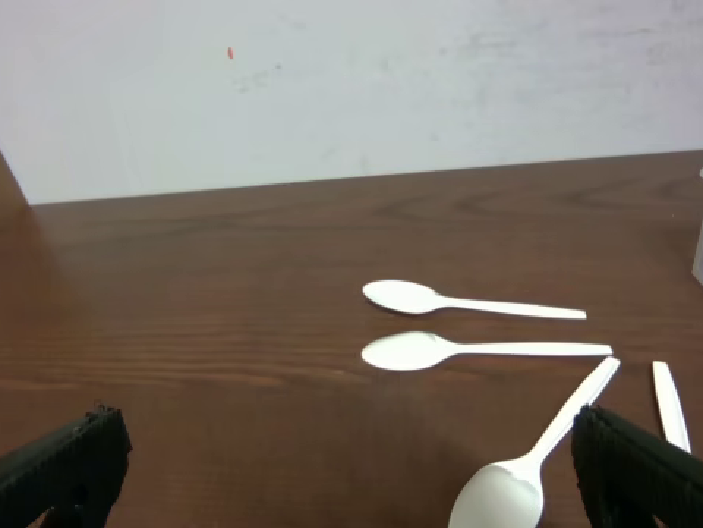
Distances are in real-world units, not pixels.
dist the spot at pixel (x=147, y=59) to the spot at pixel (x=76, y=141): 16 centimetres
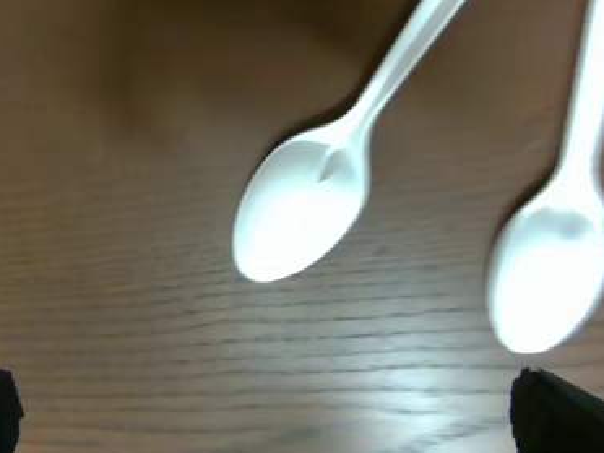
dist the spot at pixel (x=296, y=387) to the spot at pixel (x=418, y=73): 12 centimetres
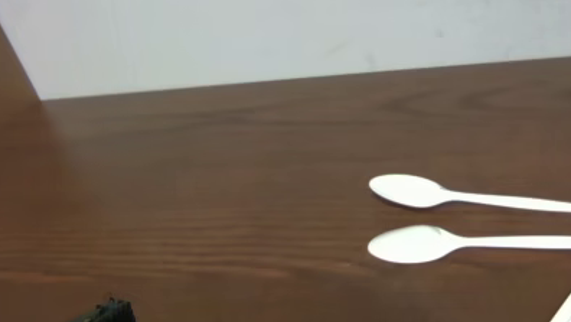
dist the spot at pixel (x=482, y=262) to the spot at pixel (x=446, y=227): 4 centimetres
